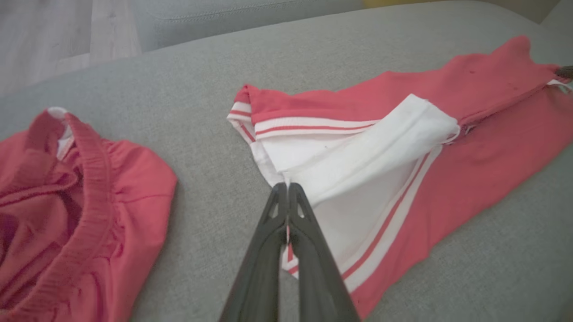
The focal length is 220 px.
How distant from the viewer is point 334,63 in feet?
0.938

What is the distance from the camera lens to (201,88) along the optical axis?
0.822ft

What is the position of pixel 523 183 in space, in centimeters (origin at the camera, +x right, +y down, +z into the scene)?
(24.1, 2.9, 20.7)

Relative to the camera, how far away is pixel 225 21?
474mm

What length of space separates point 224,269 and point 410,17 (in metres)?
0.493

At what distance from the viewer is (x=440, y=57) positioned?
1.019 feet

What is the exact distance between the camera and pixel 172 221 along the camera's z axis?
16.4 centimetres

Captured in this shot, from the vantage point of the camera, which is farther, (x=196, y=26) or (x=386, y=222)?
(x=196, y=26)

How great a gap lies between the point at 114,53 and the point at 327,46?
3.505ft

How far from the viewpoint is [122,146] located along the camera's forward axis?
0.180m

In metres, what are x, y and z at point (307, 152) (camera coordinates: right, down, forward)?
(0.018, -0.002, 0.173)

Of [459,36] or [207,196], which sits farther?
[459,36]

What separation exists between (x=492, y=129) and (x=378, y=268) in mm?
196

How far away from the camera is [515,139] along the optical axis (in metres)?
0.213

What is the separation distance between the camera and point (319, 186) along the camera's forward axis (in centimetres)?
14.9

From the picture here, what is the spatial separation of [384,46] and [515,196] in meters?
0.245

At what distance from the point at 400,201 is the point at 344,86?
148 millimetres

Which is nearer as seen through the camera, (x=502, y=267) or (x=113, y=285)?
(x=113, y=285)

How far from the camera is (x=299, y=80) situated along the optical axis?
10.32 inches

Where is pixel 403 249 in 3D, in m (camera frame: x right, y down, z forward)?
(0.084, 0.067, 0.153)

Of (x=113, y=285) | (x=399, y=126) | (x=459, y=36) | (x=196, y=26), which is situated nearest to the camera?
(x=113, y=285)

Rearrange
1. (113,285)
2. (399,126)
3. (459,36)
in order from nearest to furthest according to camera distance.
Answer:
(113,285), (399,126), (459,36)

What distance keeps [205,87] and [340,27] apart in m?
0.243
